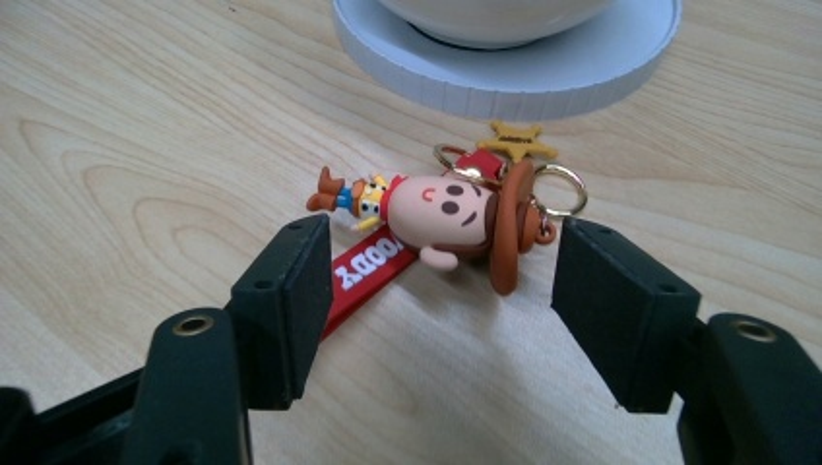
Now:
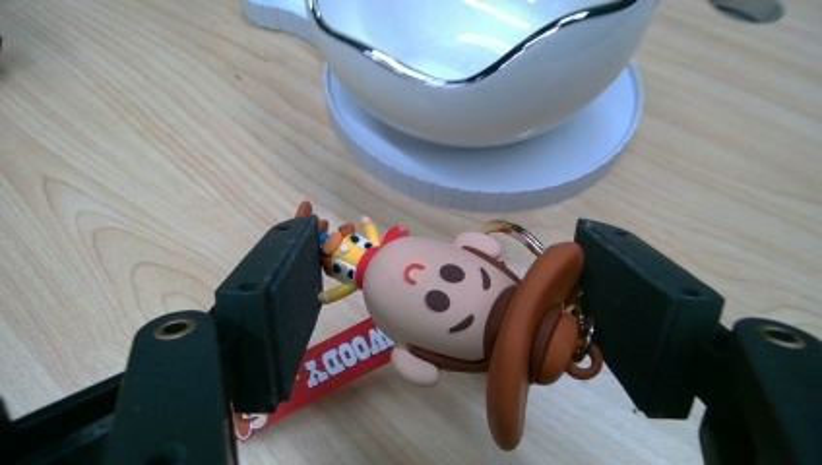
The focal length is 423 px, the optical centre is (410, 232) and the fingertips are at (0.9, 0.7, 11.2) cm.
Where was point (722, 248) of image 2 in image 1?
[789, 139]
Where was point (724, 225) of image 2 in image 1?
[786, 117]
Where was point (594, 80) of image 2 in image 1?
out of view
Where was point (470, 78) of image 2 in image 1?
out of view
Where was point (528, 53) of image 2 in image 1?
out of view
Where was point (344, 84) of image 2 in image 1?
out of view
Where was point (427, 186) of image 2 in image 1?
[463, 92]
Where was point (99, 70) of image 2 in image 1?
[74, 12]
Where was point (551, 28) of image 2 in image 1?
out of view
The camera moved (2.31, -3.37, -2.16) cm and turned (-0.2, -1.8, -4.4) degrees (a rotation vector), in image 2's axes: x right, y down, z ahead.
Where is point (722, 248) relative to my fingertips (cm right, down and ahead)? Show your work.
Match in image 1: (789, 139)
Lens distortion: small
With the camera's turn undone = (789, 139) rotated by (0.2, 1.8, 4.4) degrees = (820, 165)
Disparity in x = 820 - 722 = 98 px
Pixels from centre = 820 - 410 = 410 px
Depth = (focal length * move right - pixels from centre * move ahead) / disparity = (423 * 2.31 - 410 * (-2.16)) / 98 = (977.13 - (-885.6)) / 98 = 1862.73 / 98 = 19.0 cm
Right of the camera: about 14.2 cm
Down from the camera: about 0.8 cm
Offset = (right, down, depth) - fingertips = (14.2, 0.8, 19.0) - (0.9, 0.7, 11.2) = (13.3, 0.1, 7.8) cm
If I closed now, would that point be between the fingertips? no
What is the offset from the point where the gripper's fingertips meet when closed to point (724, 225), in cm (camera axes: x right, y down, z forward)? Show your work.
Match in image 1: (786, 117)
Lens distortion: small
With the camera's turn undone = (786, 117) rotated by (0.2, 1.8, 4.4) degrees = (819, 143)
Disparity in x = 819 - 724 = 95 px
Pixels from centre = 819 - 410 = 409 px
Depth = (focal length * move right - pixels from centre * move ahead) / disparity = (423 * 2.31 - 409 * (-2.16)) / 95 = (977.13 - (-883.44)) / 95 = 1860.57 / 95 = 19.6 cm
Right of the camera: about 14.7 cm
Down from the camera: about -0.3 cm
Offset = (right, down, depth) - fingertips = (14.7, -0.3, 19.6) - (0.9, 0.7, 11.2) = (13.8, -1.0, 8.4) cm
If I closed now, would that point be between the fingertips? no
